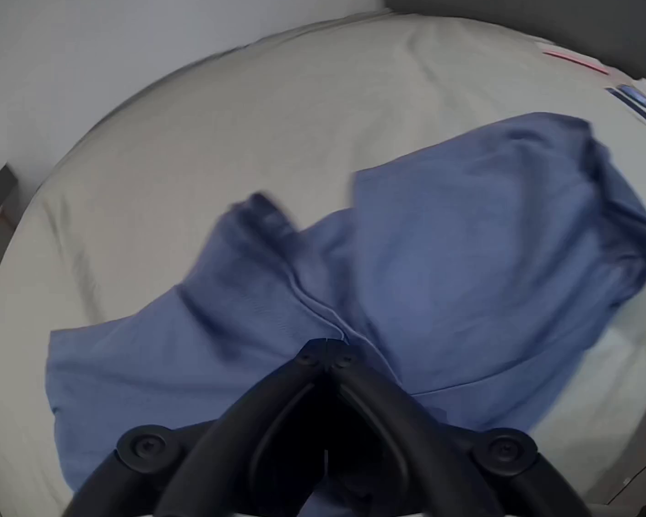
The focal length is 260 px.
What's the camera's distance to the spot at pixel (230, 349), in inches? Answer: That's 5.4 in.
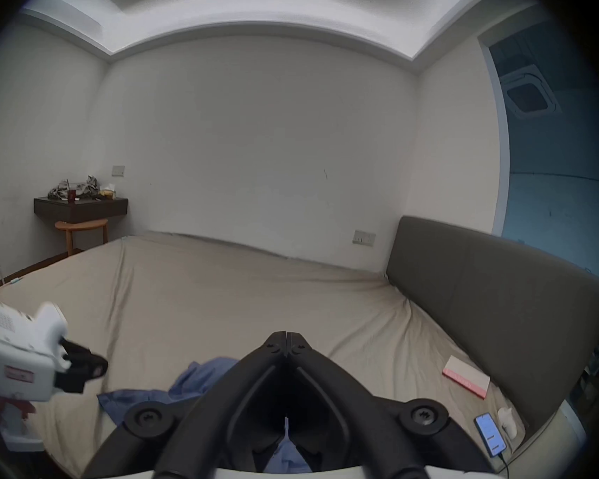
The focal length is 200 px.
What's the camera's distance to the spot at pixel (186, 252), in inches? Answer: That's 43.0 in.
